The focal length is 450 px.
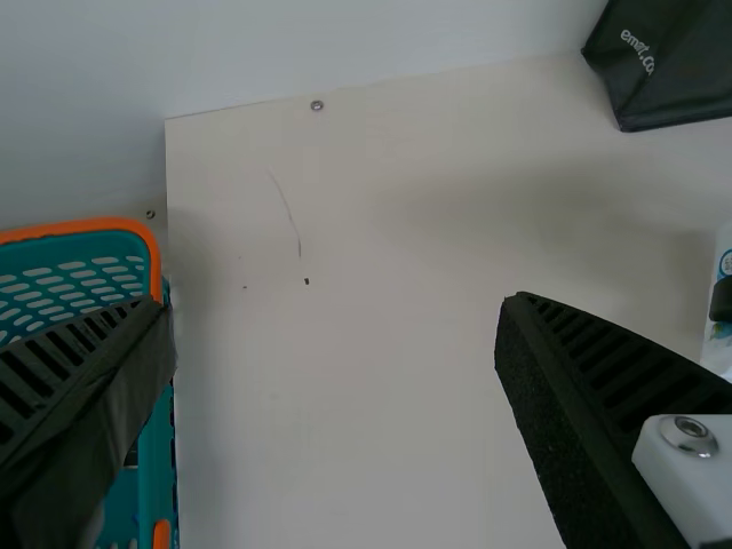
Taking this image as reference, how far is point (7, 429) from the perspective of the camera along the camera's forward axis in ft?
0.218

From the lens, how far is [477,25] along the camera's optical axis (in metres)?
0.462

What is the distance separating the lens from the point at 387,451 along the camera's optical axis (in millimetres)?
358

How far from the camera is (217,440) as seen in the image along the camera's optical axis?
36.4 centimetres

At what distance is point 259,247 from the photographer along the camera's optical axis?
0.430 meters

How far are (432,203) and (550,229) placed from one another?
0.116 m

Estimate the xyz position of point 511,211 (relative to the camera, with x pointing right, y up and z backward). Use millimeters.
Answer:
(143, 55, -437)

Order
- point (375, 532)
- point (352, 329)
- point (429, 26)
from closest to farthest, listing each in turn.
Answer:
point (375, 532), point (352, 329), point (429, 26)

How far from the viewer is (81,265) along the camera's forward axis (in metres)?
0.438

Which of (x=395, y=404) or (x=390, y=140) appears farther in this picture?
(x=390, y=140)

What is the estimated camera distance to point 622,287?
40.5 cm

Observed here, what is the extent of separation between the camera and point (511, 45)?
1.620 ft

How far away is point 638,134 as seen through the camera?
1.533ft

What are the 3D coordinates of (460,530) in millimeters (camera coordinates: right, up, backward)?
(72, -199, -336)

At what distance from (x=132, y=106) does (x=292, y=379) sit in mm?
332

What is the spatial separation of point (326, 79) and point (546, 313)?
448 millimetres

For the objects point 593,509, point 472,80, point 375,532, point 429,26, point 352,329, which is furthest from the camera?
point 472,80

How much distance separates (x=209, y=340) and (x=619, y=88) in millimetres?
484

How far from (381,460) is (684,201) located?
1.254ft

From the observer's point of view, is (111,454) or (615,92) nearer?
(111,454)

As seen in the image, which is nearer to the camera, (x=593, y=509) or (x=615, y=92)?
(x=593, y=509)

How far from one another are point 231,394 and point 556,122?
1.393 feet

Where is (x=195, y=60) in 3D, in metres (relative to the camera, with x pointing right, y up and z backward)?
(-0.167, 0.202, -0.432)
